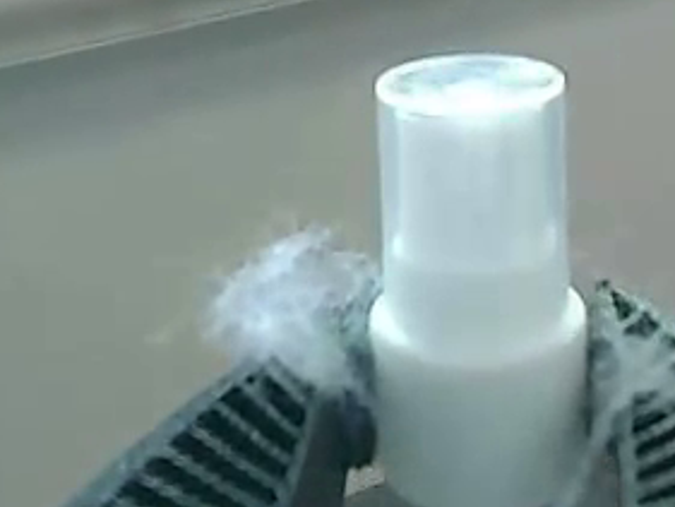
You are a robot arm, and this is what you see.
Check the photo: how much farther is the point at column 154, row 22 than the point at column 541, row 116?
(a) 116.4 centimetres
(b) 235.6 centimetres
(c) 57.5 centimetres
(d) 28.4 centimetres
d

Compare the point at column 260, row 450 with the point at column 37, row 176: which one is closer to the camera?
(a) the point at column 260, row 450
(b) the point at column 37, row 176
a

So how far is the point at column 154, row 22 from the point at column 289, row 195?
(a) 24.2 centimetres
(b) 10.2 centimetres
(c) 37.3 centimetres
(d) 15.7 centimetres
b

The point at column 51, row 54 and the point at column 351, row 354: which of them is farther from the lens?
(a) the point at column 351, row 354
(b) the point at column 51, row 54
b

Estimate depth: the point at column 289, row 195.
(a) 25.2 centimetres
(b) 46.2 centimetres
b

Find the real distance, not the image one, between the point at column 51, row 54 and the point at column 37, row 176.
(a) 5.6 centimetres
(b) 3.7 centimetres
a

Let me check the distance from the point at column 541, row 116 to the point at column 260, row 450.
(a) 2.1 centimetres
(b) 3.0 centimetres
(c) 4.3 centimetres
c

